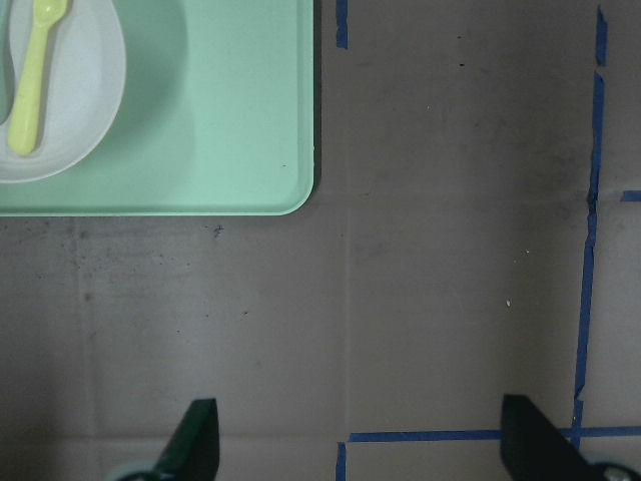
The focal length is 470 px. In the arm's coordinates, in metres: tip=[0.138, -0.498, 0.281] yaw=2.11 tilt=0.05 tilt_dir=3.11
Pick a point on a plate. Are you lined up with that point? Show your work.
Plate: pixel (85, 70)
Going straight down, the gripper lands at: (329, 285)
Gap right in the picture ≈ -0.210 m
Gap up in the picture ≈ 0.198 m
Picture right, in the arm's axes = (cos(yaw), sin(yaw)) = (cos(2.11), sin(2.11)) = (-0.513, 0.858)
Picture up, in the arm's axes = (-sin(yaw), cos(yaw)) = (-0.858, -0.513)
Move = gap right · picture right + gap up · picture up = -0.210 · (-0.513, 0.858) + 0.198 · (-0.858, -0.513) = (-0.062, -0.282) m
Goal = tip + move = (0.138, -0.498) + (-0.062, -0.282) = (0.076, -0.780) m
Distance to move = √((-0.062)² + (-0.282)²) = 0.289 m
Lined up (within 0.02 m)? 0.289 ≥ 0.02, so no
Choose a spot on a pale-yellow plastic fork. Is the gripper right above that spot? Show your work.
Pale-yellow plastic fork: pixel (41, 27)
Going straight down, the gripper lands at: (329, 285)
Gap right in the picture ≈ -0.243 m
Gap up in the picture ≈ 0.234 m
Picture right, in the arm's axes = (cos(yaw), sin(yaw)) = (cos(2.11), sin(2.11)) = (-0.513, 0.858)
Picture up, in the arm's axes = (-sin(yaw), cos(yaw)) = (-0.858, -0.513)
Move = gap right · picture right + gap up · picture up = -0.243 · (-0.513, 0.858) + 0.234 · (-0.858, -0.513) = (-0.076, -0.329) m
Goal = tip + move = (0.138, -0.498) + (-0.076, -0.329) = (0.062, -0.827) m
Distance to move = √((-0.076)² + (-0.329)²) = 0.338 m
Lined up (within 0.02 m)? 0.338 ≥ 0.02, so no
